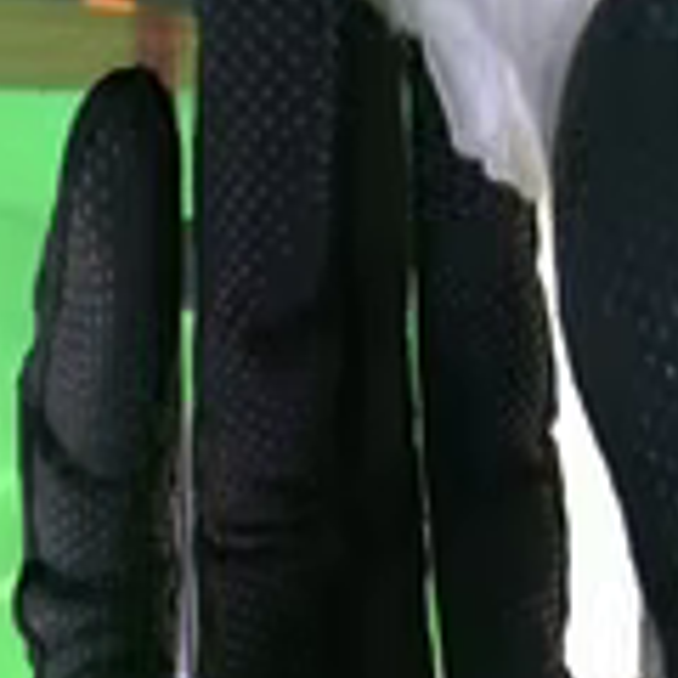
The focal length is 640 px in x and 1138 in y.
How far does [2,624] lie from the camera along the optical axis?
0.908 metres

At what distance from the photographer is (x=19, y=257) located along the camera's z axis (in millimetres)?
911

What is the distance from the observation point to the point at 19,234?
911mm

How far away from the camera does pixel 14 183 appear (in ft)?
2.965
